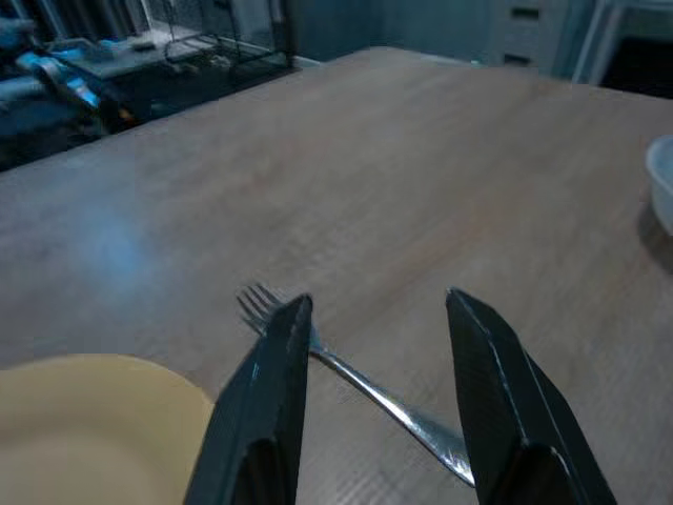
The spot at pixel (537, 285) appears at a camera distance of 24 cm.
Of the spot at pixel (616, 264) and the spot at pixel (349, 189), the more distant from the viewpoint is the spot at pixel (349, 189).
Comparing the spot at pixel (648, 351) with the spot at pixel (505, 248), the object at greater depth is the spot at pixel (505, 248).
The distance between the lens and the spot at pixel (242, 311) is 24 cm.
